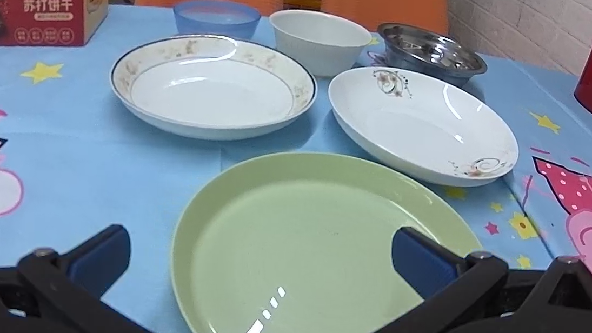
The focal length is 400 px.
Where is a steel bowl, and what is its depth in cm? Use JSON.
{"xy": [416, 41], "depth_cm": 48.8}
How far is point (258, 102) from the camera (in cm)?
35.4
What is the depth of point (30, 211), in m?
0.209
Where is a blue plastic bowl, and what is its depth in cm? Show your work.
Pixel: (226, 10)
Opposite edges: (174, 14), (258, 21)
Apparent size = √((258 - 174)² + (21 - 14)²) = 84 px
Actual size ≈ 9.1 cm
Depth = focal length × actual size / apparent size = 400 × 9.1 / 84 = 43.3 cm
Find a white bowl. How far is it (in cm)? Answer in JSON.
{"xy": [328, 49], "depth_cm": 38.5}
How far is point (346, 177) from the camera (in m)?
0.269
